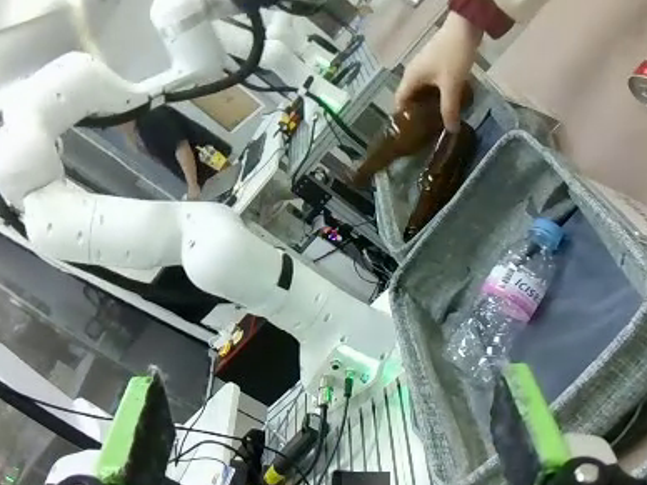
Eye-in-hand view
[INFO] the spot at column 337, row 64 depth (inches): 108.6
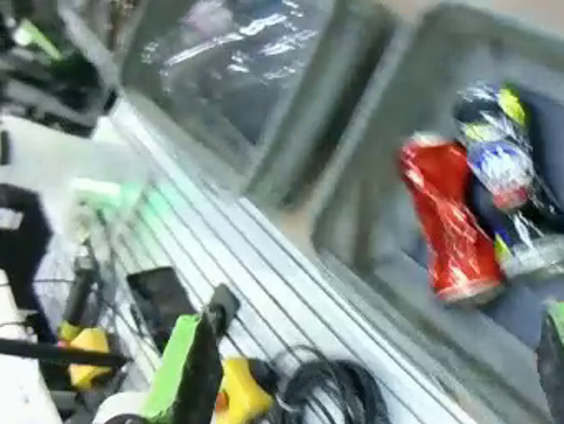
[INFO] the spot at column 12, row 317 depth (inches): 43.4
